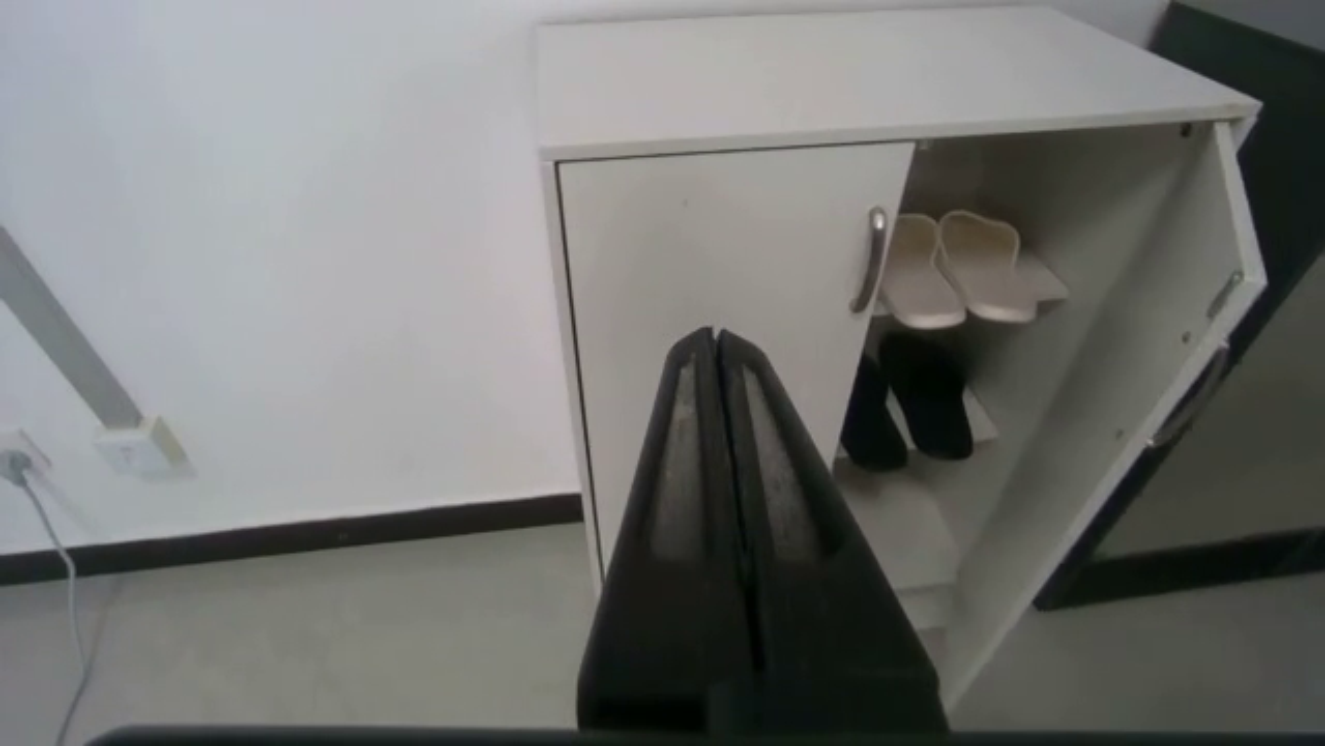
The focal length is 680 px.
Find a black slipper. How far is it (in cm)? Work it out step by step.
Pixel: (922, 371)
Endpoints: (902, 408), (963, 381)
Apparent span = √((963 - 902)² + (408 - 381)²) = 67 px
Real span ≈ 8.3 cm
Distance = focal length · real span / apparent span = 680 · 8.3 / 67 = 84.2 cm
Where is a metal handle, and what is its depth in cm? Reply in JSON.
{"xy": [862, 301], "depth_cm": 51.0}
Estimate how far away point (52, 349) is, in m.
0.72
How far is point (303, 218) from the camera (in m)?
0.69
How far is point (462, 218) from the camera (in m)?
0.71
